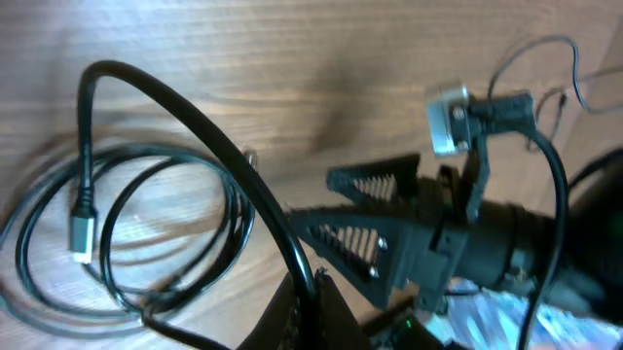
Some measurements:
Which is nearer to the camera, would you say: the point at x=209, y=78 or the point at x=43, y=72? the point at x=43, y=72
What is the distance between the camera and the point at x=314, y=129? approximately 28.6cm
Depth to the silver plug located at x=80, y=226, please. approximately 19.4cm
What depth would a depth sensor at the camera report for the point at x=531, y=240? approximately 18.9cm
Distance of the point at x=280, y=36 from the lens? approximately 23.3cm
